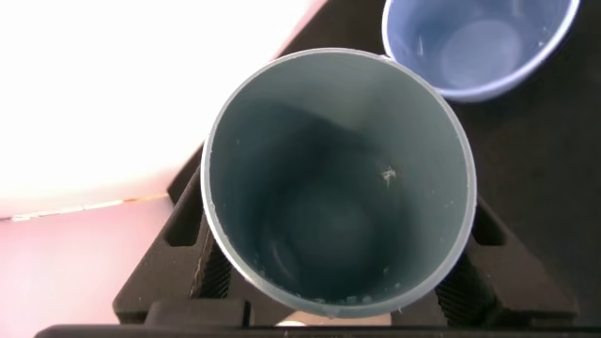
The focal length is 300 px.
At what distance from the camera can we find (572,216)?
19.7 centimetres

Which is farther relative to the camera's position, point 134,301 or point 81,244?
point 81,244

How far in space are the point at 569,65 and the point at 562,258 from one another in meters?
0.13

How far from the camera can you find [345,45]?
28.1cm

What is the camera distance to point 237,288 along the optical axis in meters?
0.39

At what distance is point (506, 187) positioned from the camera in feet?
0.71

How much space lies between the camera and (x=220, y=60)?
31.8 cm

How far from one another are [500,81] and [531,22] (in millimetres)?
98

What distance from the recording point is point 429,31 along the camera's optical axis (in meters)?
0.21

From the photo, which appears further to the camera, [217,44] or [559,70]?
[217,44]

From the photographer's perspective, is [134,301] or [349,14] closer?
[134,301]

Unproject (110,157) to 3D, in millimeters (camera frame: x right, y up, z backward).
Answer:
(-214, 12, -350)

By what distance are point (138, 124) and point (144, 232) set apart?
16.7cm

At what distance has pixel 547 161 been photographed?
0.20 meters

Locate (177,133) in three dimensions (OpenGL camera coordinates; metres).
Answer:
(-0.145, 0.042, -0.374)

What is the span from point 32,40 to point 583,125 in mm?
388

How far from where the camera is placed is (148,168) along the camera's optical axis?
39.9 centimetres
